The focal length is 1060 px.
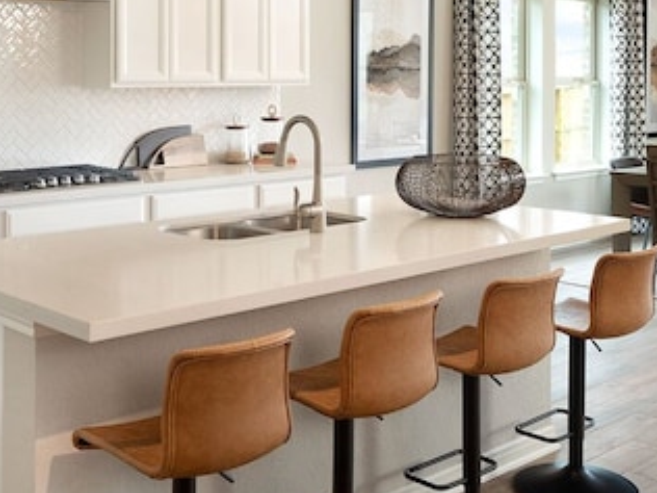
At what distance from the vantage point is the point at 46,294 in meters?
2.59

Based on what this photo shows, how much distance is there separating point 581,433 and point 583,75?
19.2ft

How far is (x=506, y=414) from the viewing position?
13.4ft

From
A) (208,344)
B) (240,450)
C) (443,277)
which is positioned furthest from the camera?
(443,277)

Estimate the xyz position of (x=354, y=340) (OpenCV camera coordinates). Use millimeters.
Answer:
(67, 242, 2819)

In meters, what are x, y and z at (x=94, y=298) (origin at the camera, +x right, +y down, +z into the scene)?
(-0.56, 0.12, 2.56)

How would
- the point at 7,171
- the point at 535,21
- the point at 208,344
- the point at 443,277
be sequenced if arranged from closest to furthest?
the point at 208,344 < the point at 443,277 < the point at 7,171 < the point at 535,21

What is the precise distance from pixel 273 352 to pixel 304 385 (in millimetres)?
511

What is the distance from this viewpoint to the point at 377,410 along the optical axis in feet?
9.52

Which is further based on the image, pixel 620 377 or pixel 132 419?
pixel 620 377

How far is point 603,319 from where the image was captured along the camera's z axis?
3.59 metres

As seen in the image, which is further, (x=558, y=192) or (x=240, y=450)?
(x=558, y=192)

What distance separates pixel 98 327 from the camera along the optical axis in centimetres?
234

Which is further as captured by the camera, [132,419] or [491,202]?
[491,202]

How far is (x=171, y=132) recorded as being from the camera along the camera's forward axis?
19.6 ft

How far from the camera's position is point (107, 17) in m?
5.27

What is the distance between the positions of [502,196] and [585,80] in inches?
222

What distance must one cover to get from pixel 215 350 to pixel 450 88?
5504 millimetres

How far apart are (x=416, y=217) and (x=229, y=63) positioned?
7.17 feet

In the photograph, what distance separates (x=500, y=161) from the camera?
154 inches

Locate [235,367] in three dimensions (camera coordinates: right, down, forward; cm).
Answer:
(-21, 28, 249)

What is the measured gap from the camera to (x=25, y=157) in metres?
5.40

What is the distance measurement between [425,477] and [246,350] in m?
1.52
